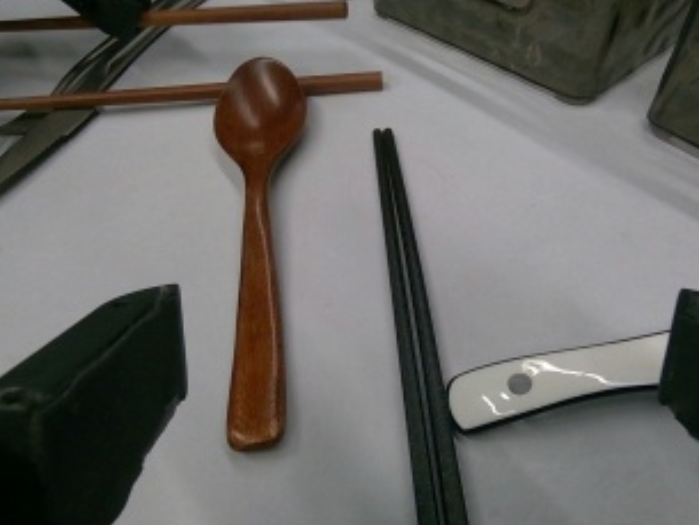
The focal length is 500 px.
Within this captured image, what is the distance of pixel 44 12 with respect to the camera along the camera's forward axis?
0.362 meters

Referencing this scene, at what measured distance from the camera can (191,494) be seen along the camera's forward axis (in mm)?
133

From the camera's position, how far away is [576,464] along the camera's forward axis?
124 millimetres

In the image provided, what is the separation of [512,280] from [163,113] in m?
0.193

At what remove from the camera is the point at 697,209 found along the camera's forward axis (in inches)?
6.73

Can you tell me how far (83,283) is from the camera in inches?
7.39

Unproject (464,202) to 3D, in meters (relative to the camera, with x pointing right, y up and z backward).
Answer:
(0.044, 0.023, -0.188)

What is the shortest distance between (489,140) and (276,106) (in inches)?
3.63

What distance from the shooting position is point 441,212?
0.187m

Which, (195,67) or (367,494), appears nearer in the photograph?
(367,494)

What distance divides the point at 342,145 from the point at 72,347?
6.73 inches

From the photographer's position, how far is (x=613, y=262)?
6.35 inches

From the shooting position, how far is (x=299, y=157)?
8.64 inches

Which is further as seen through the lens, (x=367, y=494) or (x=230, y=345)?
(x=230, y=345)

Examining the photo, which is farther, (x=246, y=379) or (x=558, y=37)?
(x=558, y=37)

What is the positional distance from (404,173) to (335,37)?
128 millimetres

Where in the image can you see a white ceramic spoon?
(562,379)

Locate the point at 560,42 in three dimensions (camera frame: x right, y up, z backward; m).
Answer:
(0.089, 0.093, -0.206)
